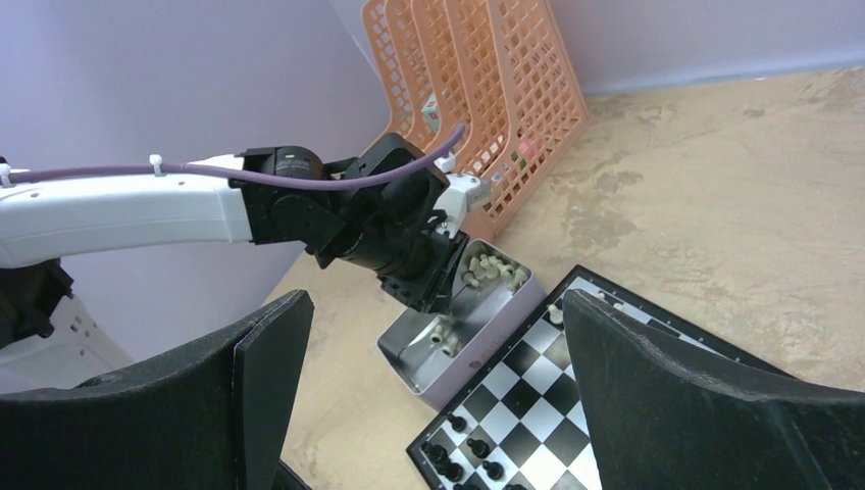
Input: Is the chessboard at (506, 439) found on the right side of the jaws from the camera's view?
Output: Yep.
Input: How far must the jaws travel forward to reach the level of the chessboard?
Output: Approx. 1.7 inches.
